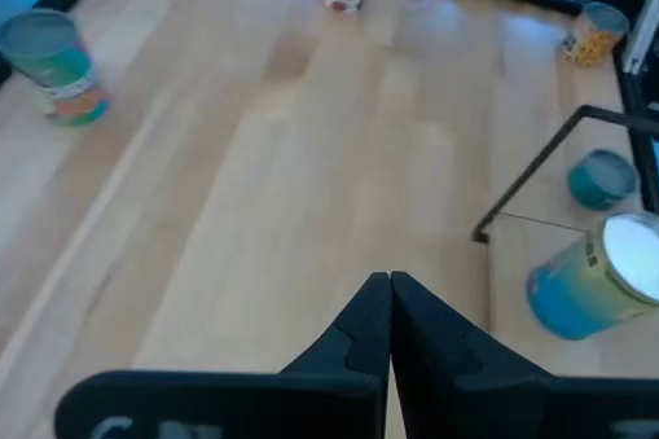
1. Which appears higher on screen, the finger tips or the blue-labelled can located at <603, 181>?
the blue-labelled can located at <603, 181>
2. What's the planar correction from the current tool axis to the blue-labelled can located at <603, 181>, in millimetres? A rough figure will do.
right 268 mm / down 64 mm
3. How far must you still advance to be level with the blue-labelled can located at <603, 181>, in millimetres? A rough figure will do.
about 343 mm
